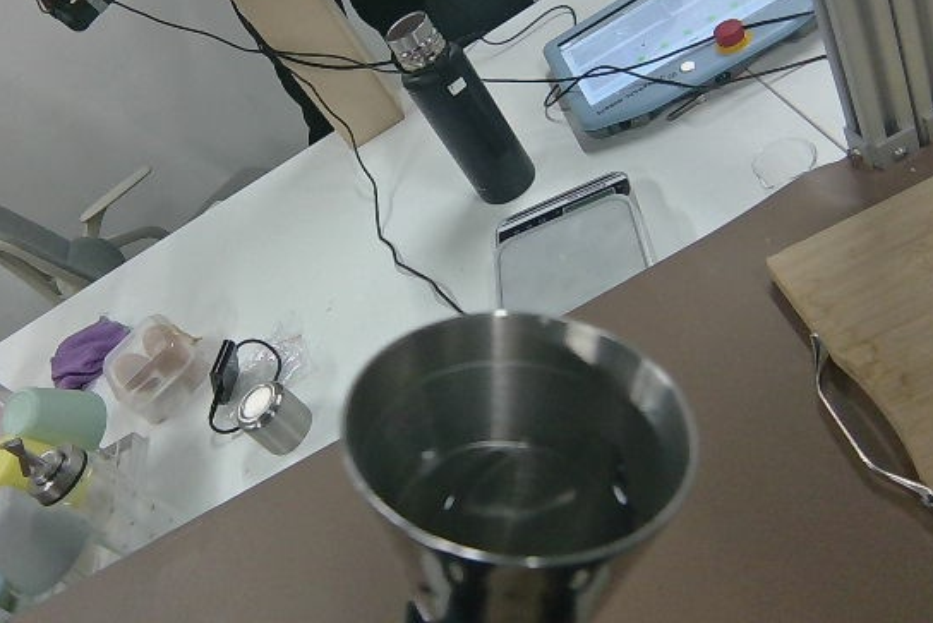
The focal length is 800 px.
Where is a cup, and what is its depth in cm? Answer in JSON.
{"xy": [518, 462], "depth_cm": 23.7}
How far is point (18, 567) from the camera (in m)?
0.696
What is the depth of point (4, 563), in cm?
69.2
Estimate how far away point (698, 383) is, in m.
0.487
